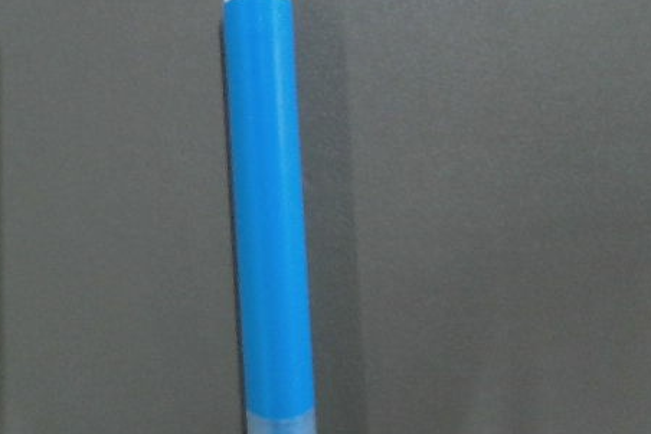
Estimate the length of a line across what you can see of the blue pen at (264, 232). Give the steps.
Actual size ≈ 1.5 cm
Opposite edges: (236, 234), (304, 230)
Size in the image = sqrt((304 - 236)^2 + (234 - 230)^2) = 68 px
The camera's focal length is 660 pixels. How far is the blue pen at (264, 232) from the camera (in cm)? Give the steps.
Distance = focal length * actual size / size in the image = 660 * 1.5 / 68 = 14.6 cm
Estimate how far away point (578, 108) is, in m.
0.150
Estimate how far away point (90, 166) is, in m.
0.155
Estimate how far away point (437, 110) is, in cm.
15.2
